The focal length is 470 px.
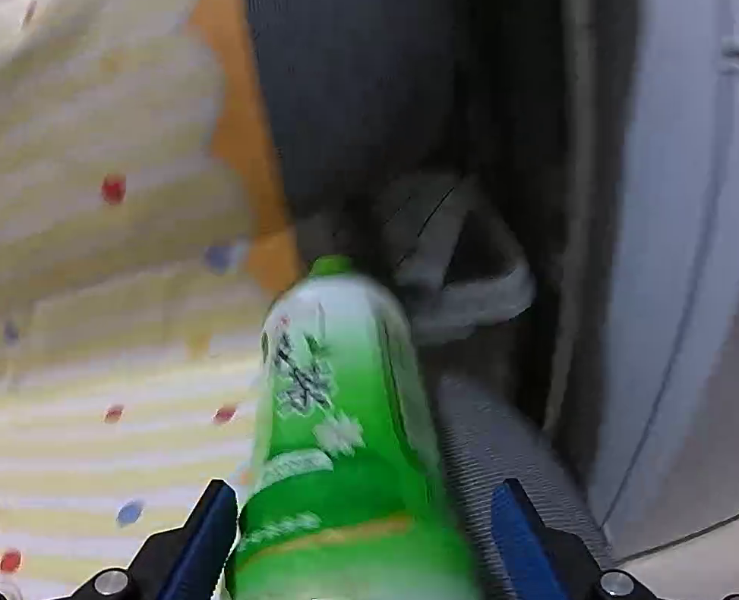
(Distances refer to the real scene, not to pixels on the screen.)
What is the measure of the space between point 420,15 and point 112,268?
0.21m

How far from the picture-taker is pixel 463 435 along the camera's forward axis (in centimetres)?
18.9

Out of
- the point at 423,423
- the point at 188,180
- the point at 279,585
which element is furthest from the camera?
the point at 188,180

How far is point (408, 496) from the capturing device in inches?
4.04

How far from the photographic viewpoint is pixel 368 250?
258 mm

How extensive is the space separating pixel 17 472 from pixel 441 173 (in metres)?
0.62

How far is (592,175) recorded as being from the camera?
1.228ft

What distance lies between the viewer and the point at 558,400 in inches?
20.55

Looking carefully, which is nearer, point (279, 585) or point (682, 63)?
point (279, 585)

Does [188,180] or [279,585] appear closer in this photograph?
[279,585]

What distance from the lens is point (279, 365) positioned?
0.497ft

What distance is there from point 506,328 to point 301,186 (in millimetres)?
356

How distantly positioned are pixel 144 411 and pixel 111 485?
0.180 ft

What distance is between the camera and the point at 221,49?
193 millimetres

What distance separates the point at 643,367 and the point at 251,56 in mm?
432

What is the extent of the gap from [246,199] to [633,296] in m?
0.38

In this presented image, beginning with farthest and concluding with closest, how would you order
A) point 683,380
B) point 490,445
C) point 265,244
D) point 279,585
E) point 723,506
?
point 723,506 > point 683,380 > point 265,244 > point 490,445 > point 279,585

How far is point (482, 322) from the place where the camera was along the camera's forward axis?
18.05 inches

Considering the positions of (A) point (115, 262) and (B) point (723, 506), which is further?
(B) point (723, 506)

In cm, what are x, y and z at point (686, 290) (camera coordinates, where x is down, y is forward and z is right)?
(-1.8, 32.6, 26.2)

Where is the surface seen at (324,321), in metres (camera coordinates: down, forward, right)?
(0.008, 0.163, -0.016)

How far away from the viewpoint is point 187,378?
0.26 metres

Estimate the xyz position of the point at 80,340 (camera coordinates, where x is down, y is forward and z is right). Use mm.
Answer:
(20, 261, -186)
